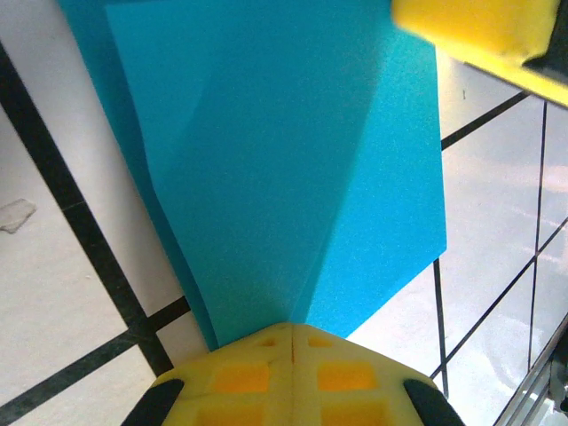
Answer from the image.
From the look of it, the point at (x=336, y=281) is 10.2 centimeters from the camera.
Comparing the point at (x=75, y=319) with the point at (x=371, y=336), the nearer to the camera is the point at (x=75, y=319).
In camera coordinates, the point at (x=404, y=23) has a depth of 8.9 centimeters.
Comparing the point at (x=353, y=296) and the point at (x=235, y=25), the smaller distance from the camera belongs to the point at (x=235, y=25).
The point at (x=92, y=235) is at a depth of 6.1 centimeters.
